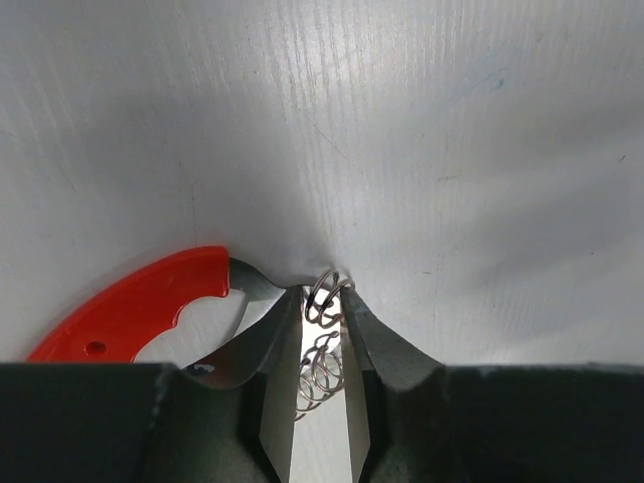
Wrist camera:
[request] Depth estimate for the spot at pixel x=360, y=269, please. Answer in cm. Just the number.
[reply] 16.3
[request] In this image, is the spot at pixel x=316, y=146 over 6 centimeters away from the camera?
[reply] Yes.
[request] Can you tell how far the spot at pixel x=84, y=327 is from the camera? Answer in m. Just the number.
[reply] 0.140
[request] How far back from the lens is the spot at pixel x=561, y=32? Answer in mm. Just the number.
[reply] 137
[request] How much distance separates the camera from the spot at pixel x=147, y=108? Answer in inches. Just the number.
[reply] 4.5
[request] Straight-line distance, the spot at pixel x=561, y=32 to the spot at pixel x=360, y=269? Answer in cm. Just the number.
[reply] 11.1
